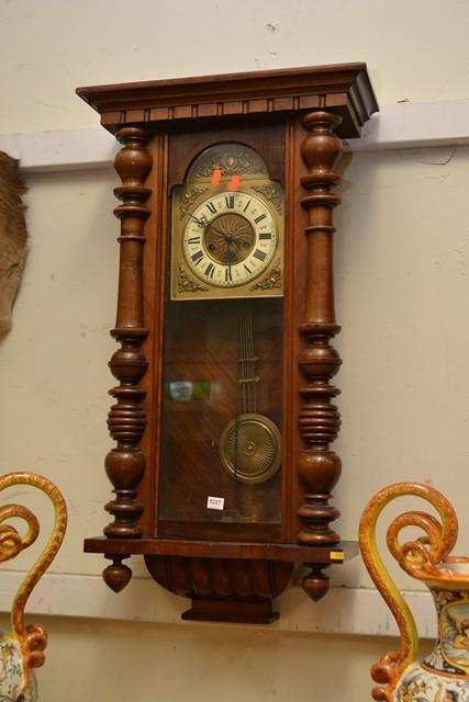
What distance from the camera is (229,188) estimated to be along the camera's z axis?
1.52 meters

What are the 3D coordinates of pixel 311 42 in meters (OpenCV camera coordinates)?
(0.12, -0.49, 1.67)

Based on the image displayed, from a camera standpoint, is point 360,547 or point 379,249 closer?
point 360,547

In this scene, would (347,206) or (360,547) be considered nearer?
(360,547)

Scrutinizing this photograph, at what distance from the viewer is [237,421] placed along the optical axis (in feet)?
4.87

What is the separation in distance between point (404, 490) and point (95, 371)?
639 mm

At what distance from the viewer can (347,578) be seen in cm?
154

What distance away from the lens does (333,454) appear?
56.1 inches

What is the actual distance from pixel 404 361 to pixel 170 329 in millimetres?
355

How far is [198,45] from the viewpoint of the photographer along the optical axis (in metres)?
1.73

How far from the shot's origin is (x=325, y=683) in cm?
154

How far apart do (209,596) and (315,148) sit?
66cm

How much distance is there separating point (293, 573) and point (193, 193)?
58cm

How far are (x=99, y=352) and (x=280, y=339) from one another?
370 mm

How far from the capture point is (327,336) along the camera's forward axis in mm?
1438

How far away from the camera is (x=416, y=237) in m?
1.59

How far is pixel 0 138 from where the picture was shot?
5.84 feet

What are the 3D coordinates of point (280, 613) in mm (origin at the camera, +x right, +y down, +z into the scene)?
(69, 391, 1553)

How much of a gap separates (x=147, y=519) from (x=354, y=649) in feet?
1.20

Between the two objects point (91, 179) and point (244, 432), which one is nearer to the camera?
point (244, 432)

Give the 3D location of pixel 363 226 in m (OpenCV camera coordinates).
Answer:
(0.20, -0.19, 1.61)
